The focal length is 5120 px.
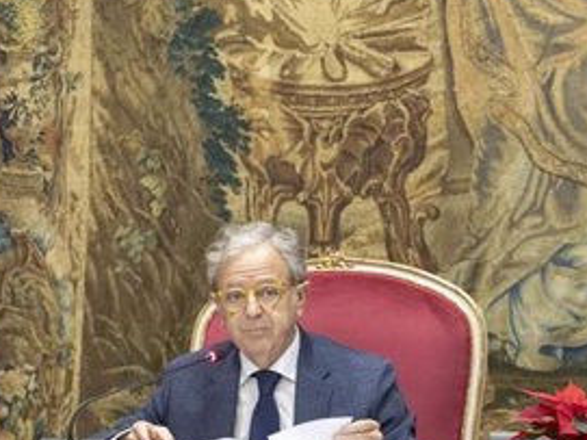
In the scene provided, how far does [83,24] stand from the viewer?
15.5 meters

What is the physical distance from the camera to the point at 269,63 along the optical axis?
51.8ft

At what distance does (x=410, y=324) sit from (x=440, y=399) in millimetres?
259

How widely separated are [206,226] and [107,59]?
0.63 metres

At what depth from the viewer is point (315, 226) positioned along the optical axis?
51.3ft

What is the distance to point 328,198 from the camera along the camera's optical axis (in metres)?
15.6

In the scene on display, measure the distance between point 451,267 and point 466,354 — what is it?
5.68ft

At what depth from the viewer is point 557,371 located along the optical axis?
604 inches

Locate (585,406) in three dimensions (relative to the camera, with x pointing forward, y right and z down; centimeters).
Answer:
(1060, 61, 39)

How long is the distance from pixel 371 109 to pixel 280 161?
328 mm

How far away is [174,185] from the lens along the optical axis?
15.8m

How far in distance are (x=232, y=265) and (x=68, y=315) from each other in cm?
250

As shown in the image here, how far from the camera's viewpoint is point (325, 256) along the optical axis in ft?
47.1

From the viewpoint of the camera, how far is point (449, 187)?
51.1ft

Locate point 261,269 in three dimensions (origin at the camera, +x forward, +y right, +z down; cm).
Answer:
(1308, -8, 13)

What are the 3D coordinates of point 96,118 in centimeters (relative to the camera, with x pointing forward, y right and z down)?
(1555, -60, -31)

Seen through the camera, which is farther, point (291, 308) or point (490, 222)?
point (490, 222)

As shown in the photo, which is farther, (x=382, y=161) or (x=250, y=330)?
(x=382, y=161)

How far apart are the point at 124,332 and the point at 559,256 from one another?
1.36 meters

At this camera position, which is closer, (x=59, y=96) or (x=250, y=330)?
(x=250, y=330)

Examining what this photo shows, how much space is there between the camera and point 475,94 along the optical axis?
15.5 metres
